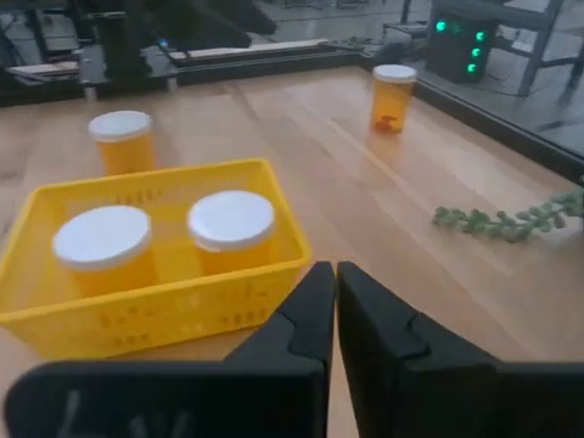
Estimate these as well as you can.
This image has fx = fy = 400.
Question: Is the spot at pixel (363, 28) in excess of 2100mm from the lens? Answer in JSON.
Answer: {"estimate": true}

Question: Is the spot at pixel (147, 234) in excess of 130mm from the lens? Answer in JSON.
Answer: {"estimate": true}

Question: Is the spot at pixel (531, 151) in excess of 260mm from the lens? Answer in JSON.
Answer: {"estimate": true}

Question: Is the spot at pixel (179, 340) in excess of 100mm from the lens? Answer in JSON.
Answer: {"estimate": true}

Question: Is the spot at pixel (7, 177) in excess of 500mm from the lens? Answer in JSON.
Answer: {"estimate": false}

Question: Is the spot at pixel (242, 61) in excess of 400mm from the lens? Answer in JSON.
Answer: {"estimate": true}

